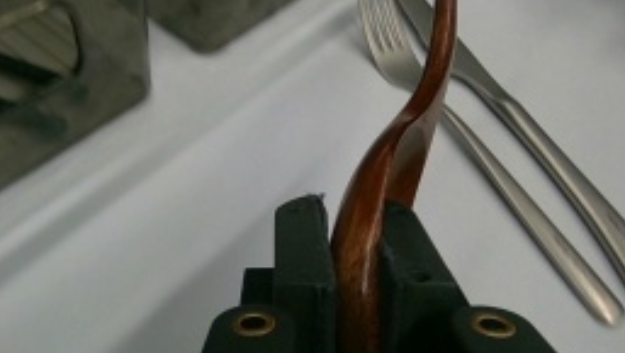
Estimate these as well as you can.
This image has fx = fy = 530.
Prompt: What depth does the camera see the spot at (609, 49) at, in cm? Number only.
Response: 31.2

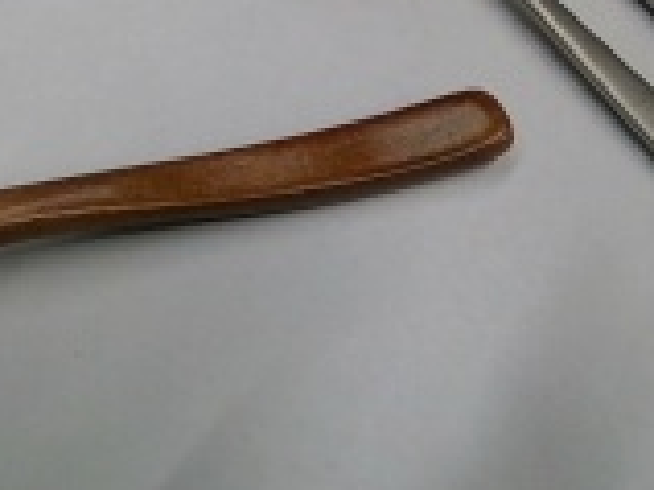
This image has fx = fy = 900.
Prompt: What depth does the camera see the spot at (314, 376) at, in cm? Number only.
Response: 14.8

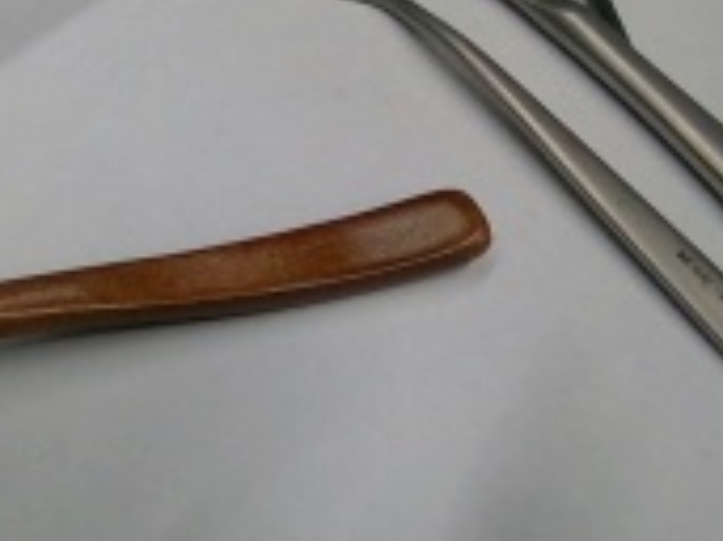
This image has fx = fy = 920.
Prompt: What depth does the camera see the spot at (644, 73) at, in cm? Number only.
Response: 21.7

